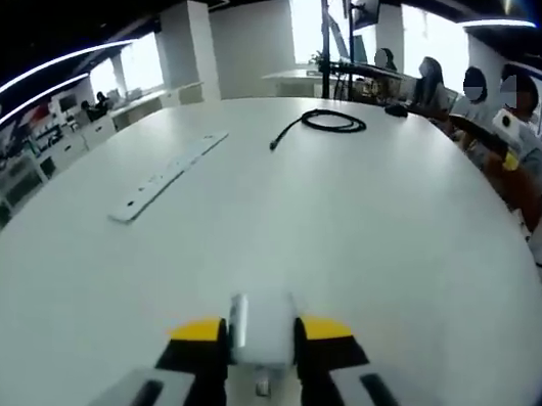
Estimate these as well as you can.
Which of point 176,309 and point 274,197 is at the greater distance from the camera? Point 274,197.
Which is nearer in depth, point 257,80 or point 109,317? Point 109,317.
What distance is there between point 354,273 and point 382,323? 4.9 cm.
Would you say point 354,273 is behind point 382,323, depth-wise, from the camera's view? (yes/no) Yes.
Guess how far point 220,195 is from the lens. 25.6 cm.
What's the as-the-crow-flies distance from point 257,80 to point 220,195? 528.4 cm.
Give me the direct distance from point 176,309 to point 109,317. 6.8 cm.
